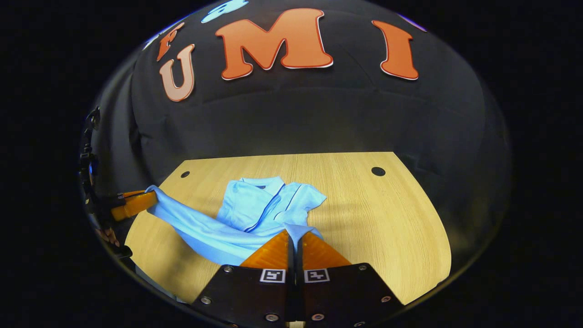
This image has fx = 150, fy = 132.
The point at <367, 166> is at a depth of 47.1 cm.
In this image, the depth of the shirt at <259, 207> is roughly 36.0 cm.
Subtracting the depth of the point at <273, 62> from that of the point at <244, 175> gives 19.8 cm.
